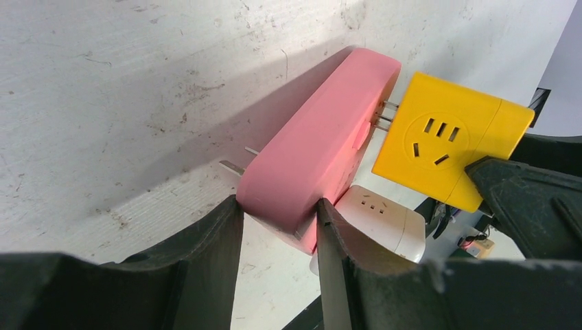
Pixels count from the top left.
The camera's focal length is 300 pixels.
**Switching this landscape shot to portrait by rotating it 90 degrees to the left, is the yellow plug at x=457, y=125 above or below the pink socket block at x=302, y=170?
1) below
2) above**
2)

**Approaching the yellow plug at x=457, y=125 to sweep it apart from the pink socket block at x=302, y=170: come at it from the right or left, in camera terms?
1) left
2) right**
1)

